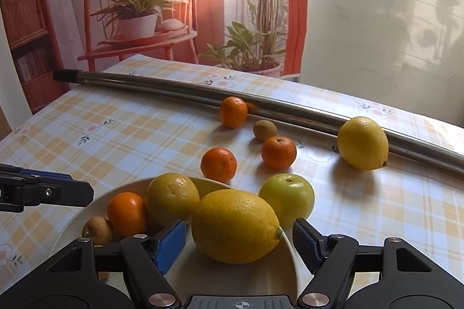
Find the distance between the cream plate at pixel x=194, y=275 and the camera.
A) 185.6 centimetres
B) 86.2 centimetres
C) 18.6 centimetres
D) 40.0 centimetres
C
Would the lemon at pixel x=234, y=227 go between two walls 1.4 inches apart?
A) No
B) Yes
A
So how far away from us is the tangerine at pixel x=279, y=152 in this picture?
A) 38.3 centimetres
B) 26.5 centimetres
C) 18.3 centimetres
B
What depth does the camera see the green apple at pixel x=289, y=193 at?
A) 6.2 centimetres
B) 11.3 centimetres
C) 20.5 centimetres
C
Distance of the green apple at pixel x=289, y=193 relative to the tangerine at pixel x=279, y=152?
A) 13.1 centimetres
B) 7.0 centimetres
B
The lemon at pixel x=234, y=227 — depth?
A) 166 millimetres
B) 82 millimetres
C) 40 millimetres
A
